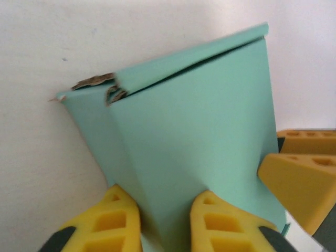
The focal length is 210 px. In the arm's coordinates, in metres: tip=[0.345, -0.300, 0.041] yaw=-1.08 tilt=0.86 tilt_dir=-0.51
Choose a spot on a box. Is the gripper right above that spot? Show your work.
Box: at (199, 116)
Going straight down, the gripper lands at: (139, 189)
Error right in the picture ≈ 0.000 m
Error up in the picture ≈ 0.038 m
Picture right, in the arm's axes = (cos(yaw), sin(yaw)) = (cos(-1.08), sin(-1.08)) = (0.471, -0.882)
Picture up, in the arm's axes = (-sin(yaw), cos(yaw)) = (0.882, 0.471)
Move = error right · picture right + error up · picture up = 0.000 · (0.471, -0.882) + 0.038 · (0.882, 0.471) = (0.034, 0.018) m
New position = tip + move = (0.345, -0.300) + (0.034, 0.018) = (0.379, -0.282) m
Distance to move = √(0.034² + 0.018²) = 0.038 m
Lined up (within 0.02 m)? 0.038 ≥ 0.02, so no
